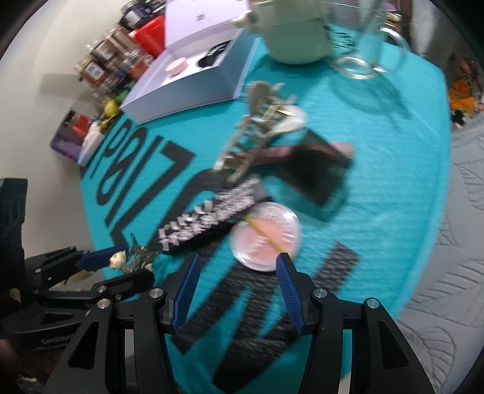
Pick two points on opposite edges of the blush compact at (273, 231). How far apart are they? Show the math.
True span ≈ 5.7 cm
Opposite edges: (242, 263), (293, 211)
Span in the image = √((293 − 242)² + (263 − 211)²) = 73 px
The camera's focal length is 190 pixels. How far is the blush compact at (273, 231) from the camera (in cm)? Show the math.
Distance = focal length × true span ÷ span in the image = 190 × 5.7 ÷ 73 = 14.8 cm
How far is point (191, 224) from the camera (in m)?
0.165
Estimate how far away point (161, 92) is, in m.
0.224
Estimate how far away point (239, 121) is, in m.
0.206
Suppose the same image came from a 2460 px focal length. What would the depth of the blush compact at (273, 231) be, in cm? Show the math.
Distance = focal length × true span ÷ span in the image = 2460 × 5.7 ÷ 73 = 192.1 cm
